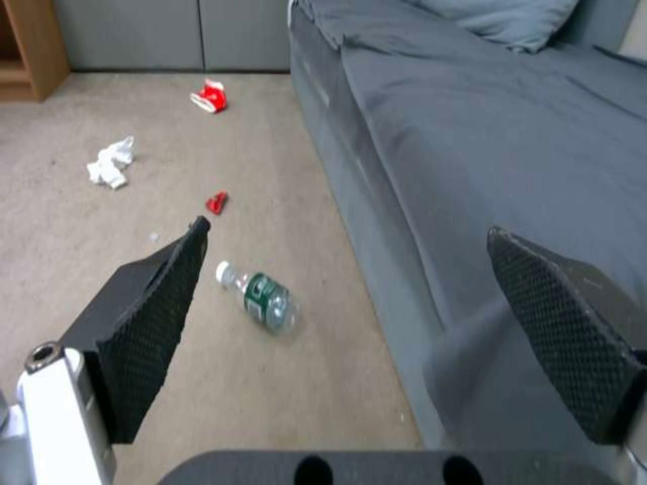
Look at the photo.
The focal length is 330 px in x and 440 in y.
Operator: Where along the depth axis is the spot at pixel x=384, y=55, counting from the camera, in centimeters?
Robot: 61.0 centimeters
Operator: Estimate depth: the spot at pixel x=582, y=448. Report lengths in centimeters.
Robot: 26.0 centimeters
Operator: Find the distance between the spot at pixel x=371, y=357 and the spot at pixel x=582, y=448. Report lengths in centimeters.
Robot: 30.8 centimeters
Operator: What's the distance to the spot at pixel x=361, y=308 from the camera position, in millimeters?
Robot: 611 millimeters
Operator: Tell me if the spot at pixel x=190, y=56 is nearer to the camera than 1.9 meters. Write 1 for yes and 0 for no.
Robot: 1
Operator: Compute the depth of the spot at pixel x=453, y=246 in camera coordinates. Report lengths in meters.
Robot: 0.304 meters
